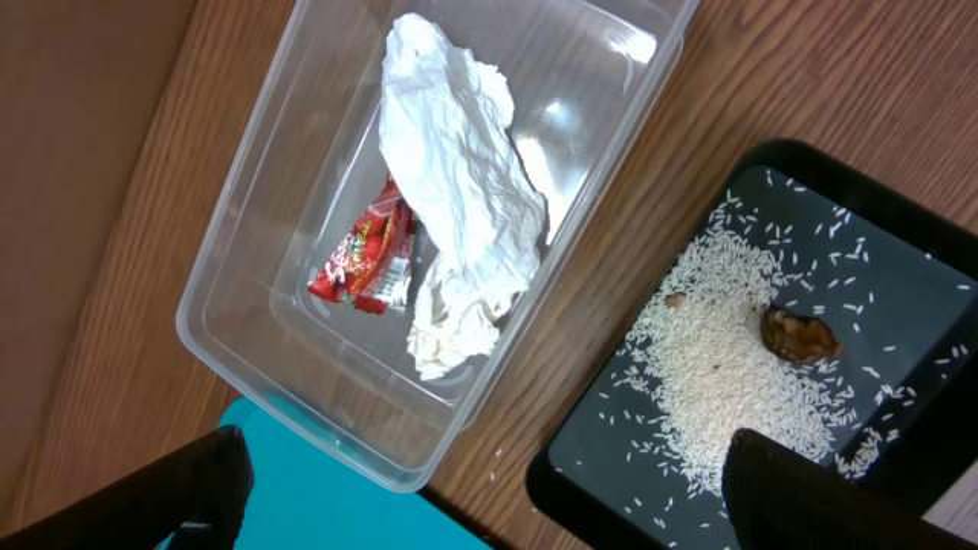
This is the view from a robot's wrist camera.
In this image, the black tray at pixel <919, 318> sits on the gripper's right.
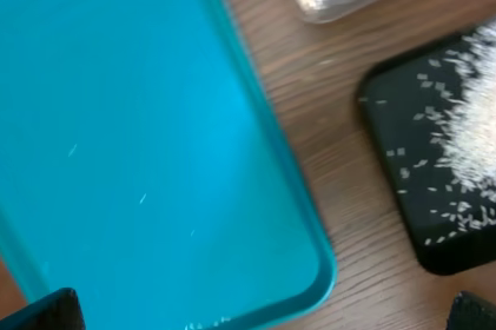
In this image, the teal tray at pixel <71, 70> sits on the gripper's left.
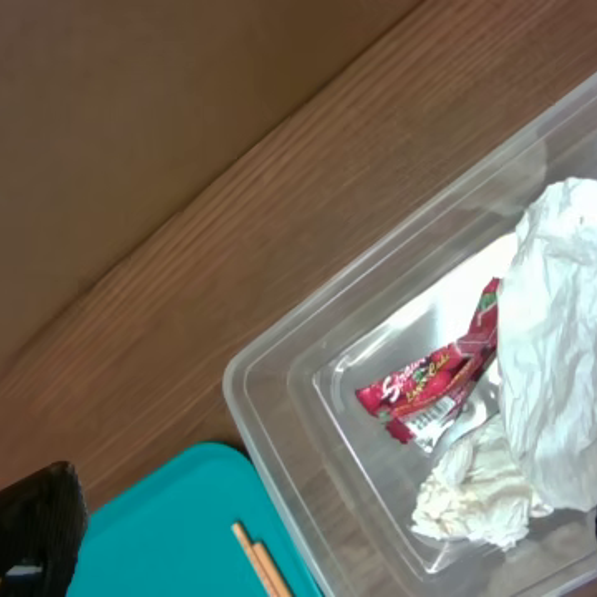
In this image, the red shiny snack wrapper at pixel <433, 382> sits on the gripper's right.
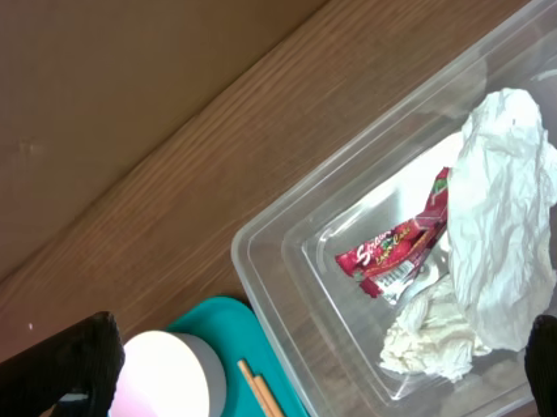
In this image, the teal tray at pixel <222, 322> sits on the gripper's left.
